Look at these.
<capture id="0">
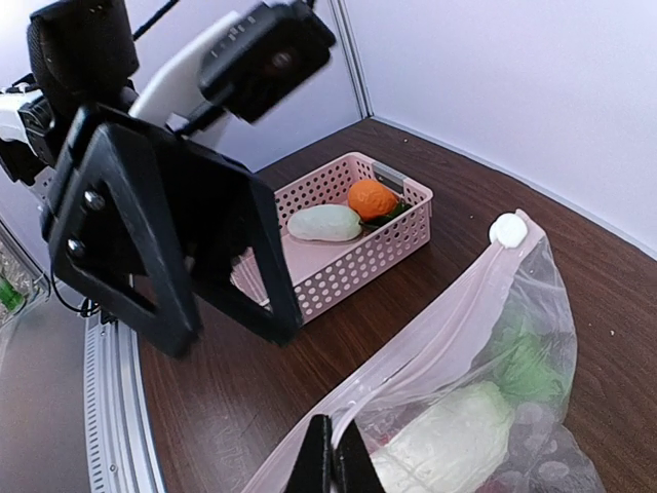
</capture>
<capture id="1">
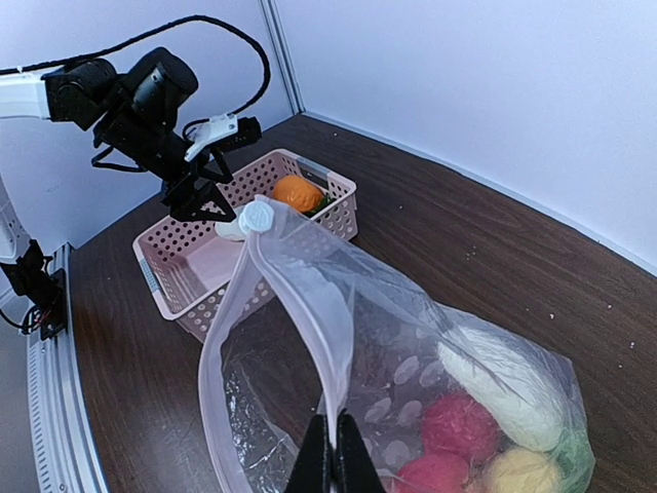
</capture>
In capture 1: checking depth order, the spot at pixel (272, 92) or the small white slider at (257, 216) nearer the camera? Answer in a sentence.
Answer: That would be the small white slider at (257, 216).
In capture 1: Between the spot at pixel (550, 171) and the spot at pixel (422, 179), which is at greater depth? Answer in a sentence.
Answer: It's the spot at pixel (422, 179).
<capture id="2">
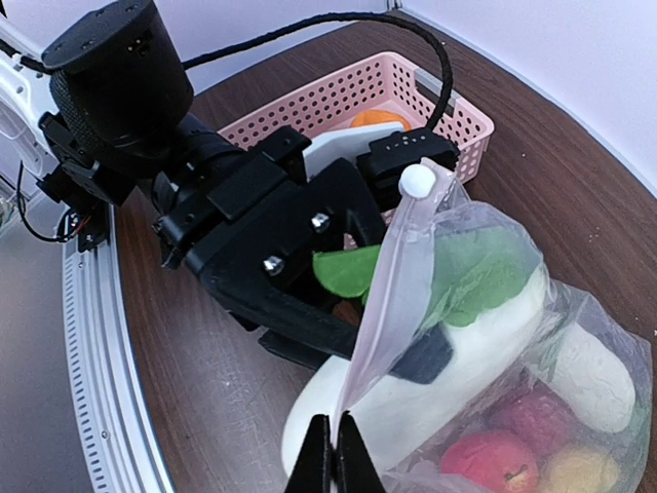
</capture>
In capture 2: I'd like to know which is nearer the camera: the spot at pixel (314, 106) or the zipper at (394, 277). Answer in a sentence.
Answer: The zipper at (394, 277) is closest.
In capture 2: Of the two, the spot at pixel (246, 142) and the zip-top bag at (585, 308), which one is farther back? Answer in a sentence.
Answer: The spot at pixel (246, 142) is the farther one.
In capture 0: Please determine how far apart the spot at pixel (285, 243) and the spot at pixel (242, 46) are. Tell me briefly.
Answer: Somewhere around 48.6 cm.
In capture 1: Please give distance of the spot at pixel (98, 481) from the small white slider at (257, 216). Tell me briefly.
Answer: Just about 41.9 cm.
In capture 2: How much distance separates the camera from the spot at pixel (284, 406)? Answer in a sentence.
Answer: The camera is 31.6 cm from the spot at pixel (284, 406).
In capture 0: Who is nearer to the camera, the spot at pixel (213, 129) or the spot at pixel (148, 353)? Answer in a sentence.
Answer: The nearer one is the spot at pixel (213, 129).
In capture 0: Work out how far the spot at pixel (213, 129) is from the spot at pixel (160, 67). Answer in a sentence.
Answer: My estimate is 68.1 cm.
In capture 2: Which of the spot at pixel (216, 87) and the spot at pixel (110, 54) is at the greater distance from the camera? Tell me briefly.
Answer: The spot at pixel (216, 87), I'd say.
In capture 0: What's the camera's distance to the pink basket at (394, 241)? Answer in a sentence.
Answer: The camera is 46.2 cm from the pink basket at (394, 241).
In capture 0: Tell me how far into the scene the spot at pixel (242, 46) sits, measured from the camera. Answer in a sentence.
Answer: The depth is 11.1 cm.
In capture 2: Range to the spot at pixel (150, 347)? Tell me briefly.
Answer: Maybe 37.4 cm.
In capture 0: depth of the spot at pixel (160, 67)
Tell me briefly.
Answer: Estimated at 64.6 cm.
